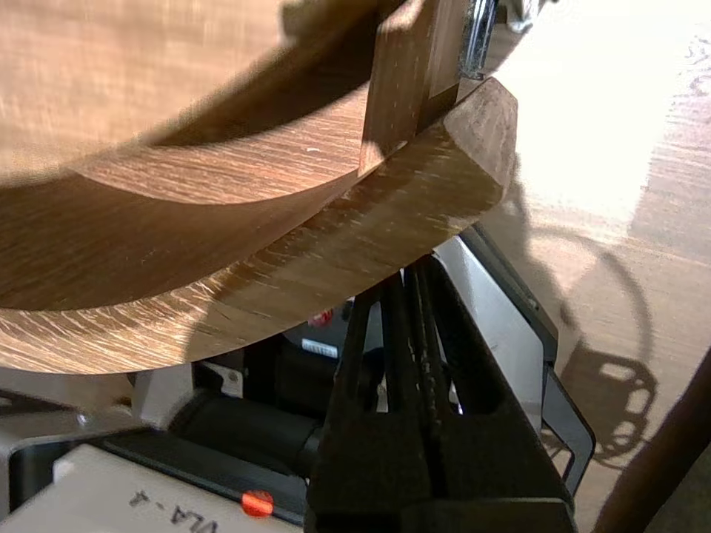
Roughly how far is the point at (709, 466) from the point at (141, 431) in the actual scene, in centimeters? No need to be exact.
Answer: 67 centimeters
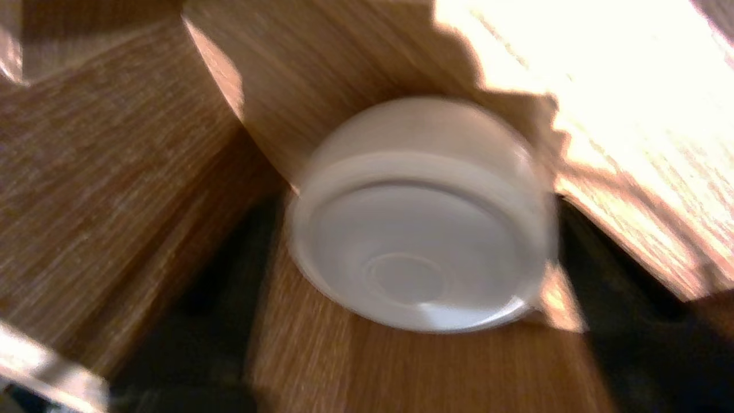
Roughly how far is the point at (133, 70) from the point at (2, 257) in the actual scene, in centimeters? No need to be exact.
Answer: 6 centimeters
